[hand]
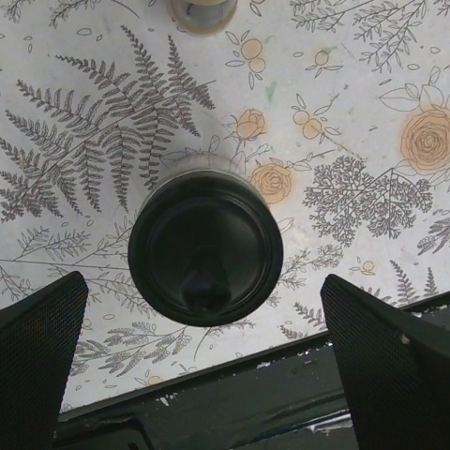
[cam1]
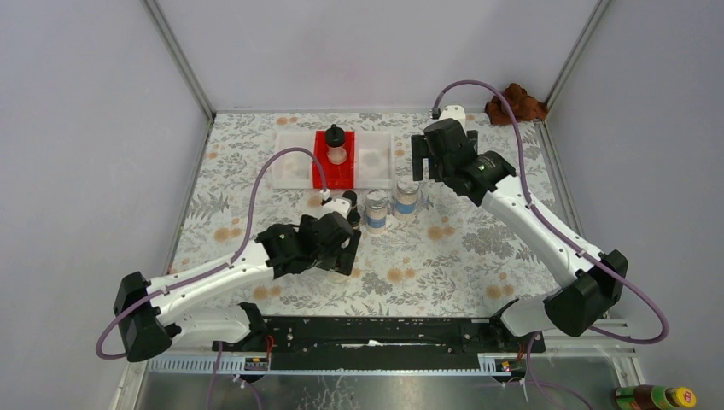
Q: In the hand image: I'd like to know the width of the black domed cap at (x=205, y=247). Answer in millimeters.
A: 61mm.
